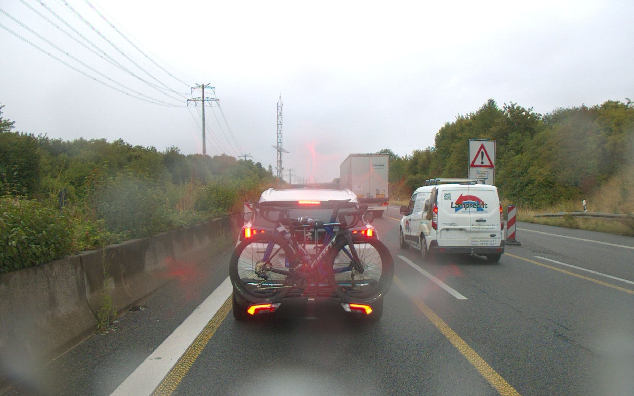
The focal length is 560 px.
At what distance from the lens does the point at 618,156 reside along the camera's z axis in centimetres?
3682

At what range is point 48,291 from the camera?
17.6 feet

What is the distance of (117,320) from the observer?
6.55m

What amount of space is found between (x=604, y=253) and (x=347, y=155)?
22.5 m

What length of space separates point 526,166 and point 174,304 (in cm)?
4292

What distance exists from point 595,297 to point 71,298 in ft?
24.0

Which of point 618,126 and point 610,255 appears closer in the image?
point 610,255

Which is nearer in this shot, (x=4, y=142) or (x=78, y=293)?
(x=78, y=293)

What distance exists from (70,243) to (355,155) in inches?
1217

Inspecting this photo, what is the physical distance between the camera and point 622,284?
966cm

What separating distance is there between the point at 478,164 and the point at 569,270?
1339 cm

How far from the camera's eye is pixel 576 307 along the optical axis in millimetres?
7645

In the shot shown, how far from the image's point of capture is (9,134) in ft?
131

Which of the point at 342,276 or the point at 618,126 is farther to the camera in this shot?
the point at 618,126

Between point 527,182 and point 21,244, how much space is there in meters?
43.2

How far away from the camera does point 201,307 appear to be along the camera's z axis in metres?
7.45

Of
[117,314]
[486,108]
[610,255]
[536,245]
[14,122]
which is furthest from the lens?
[486,108]

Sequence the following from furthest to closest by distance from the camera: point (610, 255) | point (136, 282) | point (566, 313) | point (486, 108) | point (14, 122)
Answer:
point (486, 108), point (14, 122), point (610, 255), point (136, 282), point (566, 313)

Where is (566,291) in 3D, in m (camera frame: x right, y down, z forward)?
(3.99, 1.42, 8.90)

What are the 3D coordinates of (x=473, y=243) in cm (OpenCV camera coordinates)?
(341, 94, 1209)

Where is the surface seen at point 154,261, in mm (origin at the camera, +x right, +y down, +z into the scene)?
(-2581, 960, 8908)

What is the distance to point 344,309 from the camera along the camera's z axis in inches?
213

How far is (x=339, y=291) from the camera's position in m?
5.54
